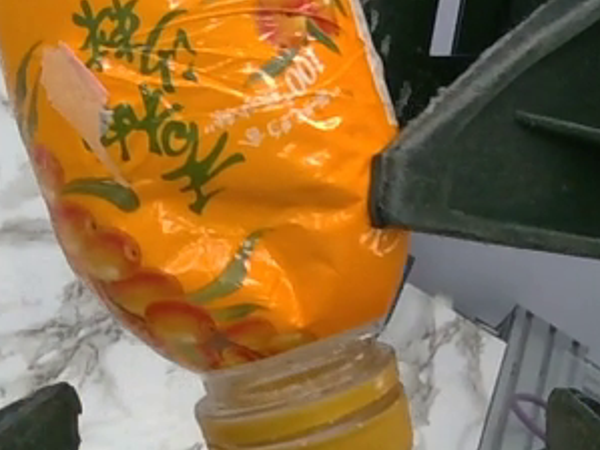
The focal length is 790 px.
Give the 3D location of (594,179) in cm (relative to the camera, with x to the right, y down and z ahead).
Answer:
(6.3, -1.0, 16.6)

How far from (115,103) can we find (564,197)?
3.61 inches

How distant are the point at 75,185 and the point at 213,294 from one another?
27 millimetres

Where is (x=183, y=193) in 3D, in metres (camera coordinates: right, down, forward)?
(-0.018, -0.005, 0.125)

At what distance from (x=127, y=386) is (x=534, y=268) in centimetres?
43.5

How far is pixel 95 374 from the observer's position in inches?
22.81

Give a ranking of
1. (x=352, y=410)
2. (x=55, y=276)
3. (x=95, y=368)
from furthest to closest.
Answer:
(x=55, y=276) > (x=95, y=368) > (x=352, y=410)

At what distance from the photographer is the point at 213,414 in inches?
5.61

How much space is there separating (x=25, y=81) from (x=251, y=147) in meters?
0.038

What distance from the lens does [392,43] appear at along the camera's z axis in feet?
0.709

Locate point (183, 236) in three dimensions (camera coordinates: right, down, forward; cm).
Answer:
(-1.8, 0.2, 12.6)

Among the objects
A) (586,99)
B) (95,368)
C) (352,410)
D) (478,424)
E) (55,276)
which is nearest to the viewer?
(352,410)

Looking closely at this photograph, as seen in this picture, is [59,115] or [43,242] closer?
[59,115]

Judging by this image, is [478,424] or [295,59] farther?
[478,424]

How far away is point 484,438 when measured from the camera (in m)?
0.679

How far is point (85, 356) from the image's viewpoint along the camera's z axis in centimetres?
58.7

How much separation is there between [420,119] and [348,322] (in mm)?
37

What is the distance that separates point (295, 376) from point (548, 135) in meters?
0.069

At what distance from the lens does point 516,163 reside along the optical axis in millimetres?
150

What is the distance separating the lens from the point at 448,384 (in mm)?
715

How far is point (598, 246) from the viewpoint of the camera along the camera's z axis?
0.527 feet

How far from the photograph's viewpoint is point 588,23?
0.495 ft

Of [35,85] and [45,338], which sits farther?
[45,338]
